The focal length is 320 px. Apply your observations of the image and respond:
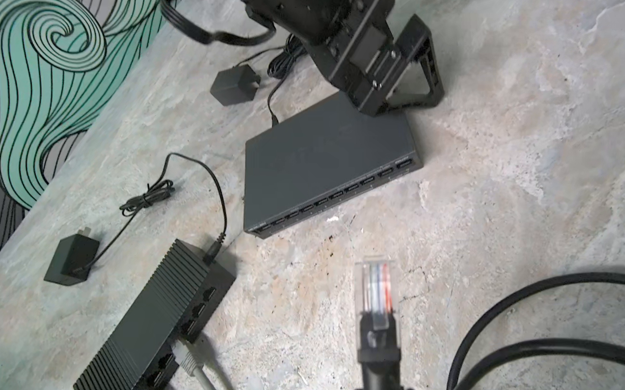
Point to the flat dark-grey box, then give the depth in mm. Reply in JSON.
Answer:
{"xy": [327, 171], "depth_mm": 275}

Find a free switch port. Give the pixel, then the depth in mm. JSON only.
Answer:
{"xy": [208, 295], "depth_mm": 301}

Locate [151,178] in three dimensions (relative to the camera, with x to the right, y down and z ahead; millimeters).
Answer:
(-201, -18, 484)

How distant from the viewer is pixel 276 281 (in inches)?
11.13

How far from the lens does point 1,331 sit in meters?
0.50

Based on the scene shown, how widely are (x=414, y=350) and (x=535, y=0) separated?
300 mm

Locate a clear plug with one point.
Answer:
(375, 292)

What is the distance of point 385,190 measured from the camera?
264 millimetres

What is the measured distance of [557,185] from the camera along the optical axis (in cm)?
18.7

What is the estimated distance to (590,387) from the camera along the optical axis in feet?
0.44

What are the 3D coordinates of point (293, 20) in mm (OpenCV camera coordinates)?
(-9, -105, 226)

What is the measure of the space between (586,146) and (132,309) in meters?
0.39

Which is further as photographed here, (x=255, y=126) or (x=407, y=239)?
(x=255, y=126)

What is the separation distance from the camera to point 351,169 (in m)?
0.26

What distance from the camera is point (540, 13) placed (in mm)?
258

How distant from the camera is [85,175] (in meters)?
0.60

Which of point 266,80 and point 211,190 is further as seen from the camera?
point 266,80

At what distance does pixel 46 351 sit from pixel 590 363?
519mm

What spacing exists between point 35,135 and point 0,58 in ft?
0.37

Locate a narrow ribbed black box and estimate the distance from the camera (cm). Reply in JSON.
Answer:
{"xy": [147, 341], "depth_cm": 29.4}

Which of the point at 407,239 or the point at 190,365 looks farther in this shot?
the point at 190,365
